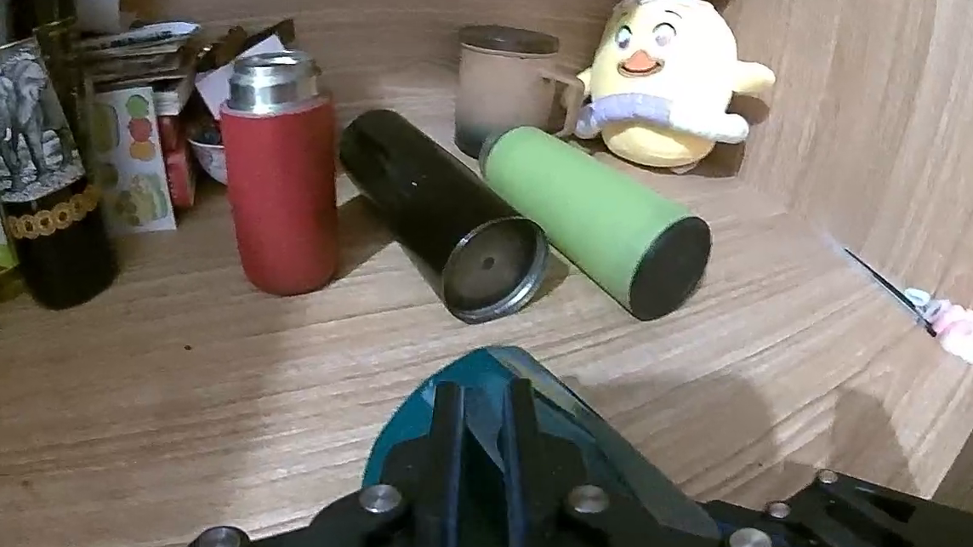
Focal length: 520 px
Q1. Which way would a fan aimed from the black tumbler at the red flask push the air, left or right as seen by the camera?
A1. left

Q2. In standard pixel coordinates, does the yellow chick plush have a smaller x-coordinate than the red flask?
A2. no

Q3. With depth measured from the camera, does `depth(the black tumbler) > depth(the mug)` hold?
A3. no

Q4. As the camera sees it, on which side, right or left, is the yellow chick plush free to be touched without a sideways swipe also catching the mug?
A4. right

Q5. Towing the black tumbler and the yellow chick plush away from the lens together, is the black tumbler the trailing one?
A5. yes

